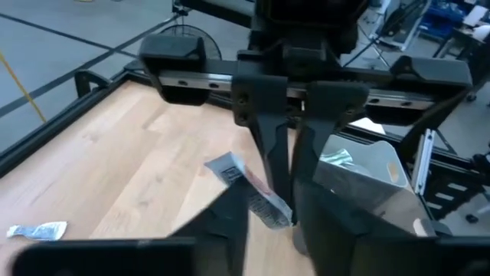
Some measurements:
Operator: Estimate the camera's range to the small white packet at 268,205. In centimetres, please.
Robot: 11.3
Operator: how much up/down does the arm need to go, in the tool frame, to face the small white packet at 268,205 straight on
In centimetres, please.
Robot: 1.1 down
